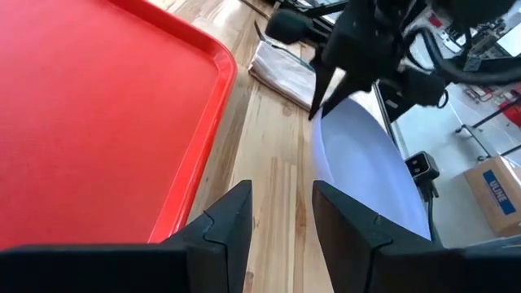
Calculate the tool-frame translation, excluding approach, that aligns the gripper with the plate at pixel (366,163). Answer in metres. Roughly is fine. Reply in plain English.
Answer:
The gripper should go 0.15 m to the right and 0.10 m down.
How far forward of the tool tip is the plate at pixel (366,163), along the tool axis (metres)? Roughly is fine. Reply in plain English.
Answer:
0.28 m more.
